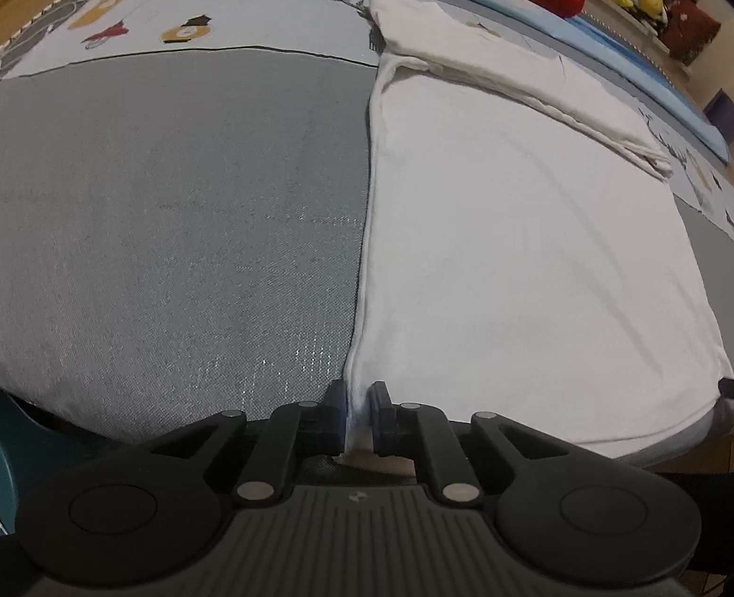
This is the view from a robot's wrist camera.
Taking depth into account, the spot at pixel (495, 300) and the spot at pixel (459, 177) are 10.1 cm apart.
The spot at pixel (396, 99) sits 27.5 cm from the camera.
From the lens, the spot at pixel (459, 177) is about 25.0 cm away.
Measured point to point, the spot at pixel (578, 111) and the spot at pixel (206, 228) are 45.1 cm apart.
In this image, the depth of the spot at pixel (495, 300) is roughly 21.3 cm.
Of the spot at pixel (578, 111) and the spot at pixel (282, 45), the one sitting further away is the spot at pixel (578, 111).
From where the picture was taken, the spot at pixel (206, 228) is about 19.3 cm away.
